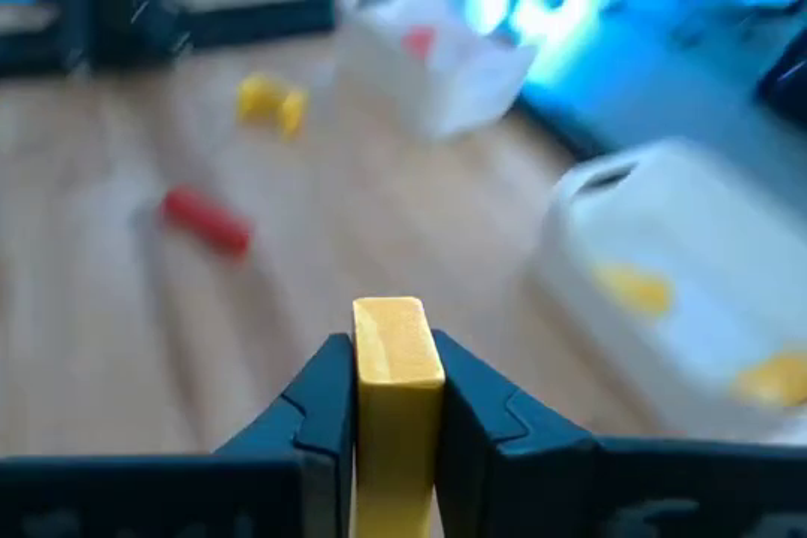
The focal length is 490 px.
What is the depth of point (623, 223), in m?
0.414
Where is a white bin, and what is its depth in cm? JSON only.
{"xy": [659, 209], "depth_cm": 40.9}
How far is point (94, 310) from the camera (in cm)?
33.5
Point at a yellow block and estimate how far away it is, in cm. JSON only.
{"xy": [396, 353], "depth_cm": 8.8}
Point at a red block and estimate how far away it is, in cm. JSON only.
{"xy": [195, 211], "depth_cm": 38.1}
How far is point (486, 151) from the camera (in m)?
0.480
